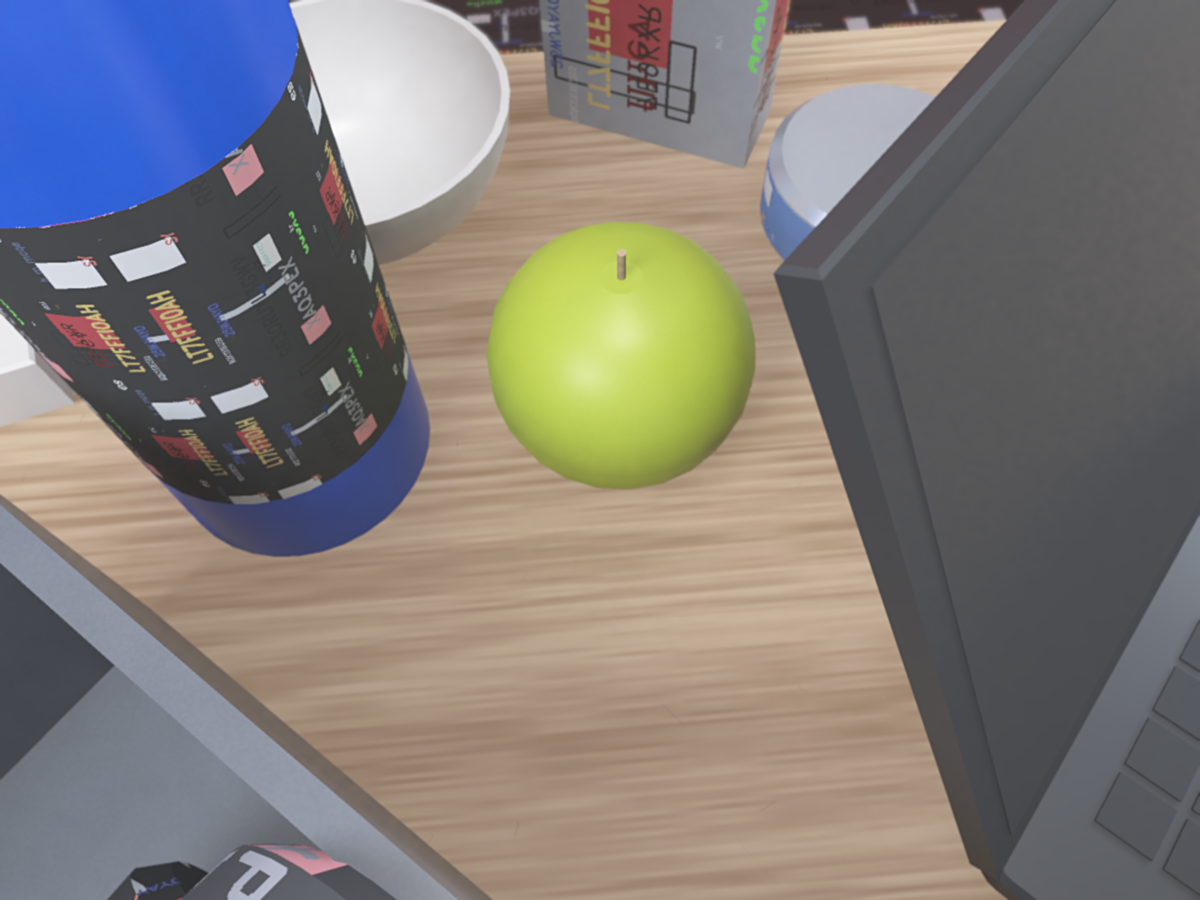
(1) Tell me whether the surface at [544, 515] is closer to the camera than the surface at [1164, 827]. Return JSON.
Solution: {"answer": false}
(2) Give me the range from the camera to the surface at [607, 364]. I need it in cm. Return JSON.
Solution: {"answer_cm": 25.2}
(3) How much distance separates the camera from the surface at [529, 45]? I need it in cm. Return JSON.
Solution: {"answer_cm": 182.2}
